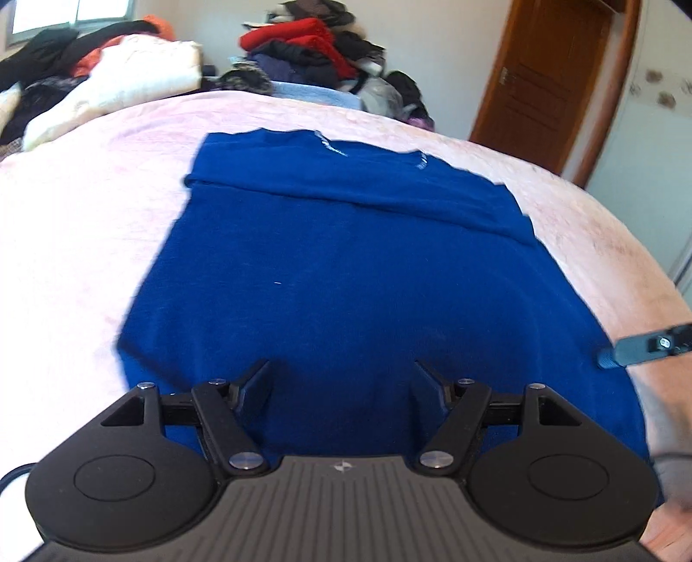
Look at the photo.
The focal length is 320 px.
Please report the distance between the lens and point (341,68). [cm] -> 153.6 centimeters
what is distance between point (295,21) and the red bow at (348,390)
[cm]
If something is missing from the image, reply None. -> None
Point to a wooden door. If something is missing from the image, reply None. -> (545,82)
